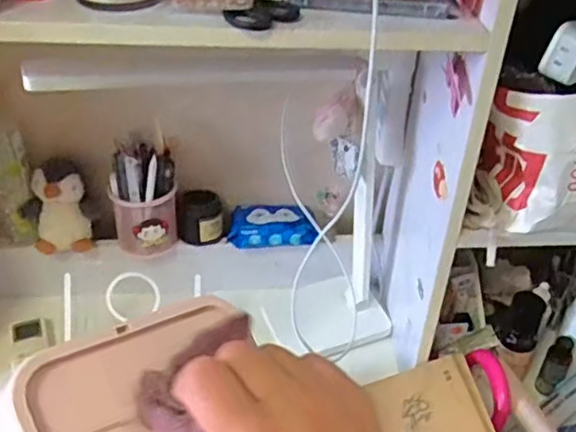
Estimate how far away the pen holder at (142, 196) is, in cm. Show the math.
Edges: (137, 133), (148, 255)
Actual size ≈ 16.6 cm
Size in pixels = sqrt((148 - 137)^2 + (255 - 133)^2) = 122 px
Focal length ≈ 630 px
Depth = focal length * actual size / size in pixels = 630 * 16.6 / 122 = 85.7 cm
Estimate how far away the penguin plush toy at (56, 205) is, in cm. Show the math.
Edges: (54, 157), (54, 253)
Actual size ≈ 12.9 cm
Size in pixels = 253 - 157 = 96 px
Depth = focal length * actual size / size in pixels = 630 * 12.9 / 96 = 84.7 cm
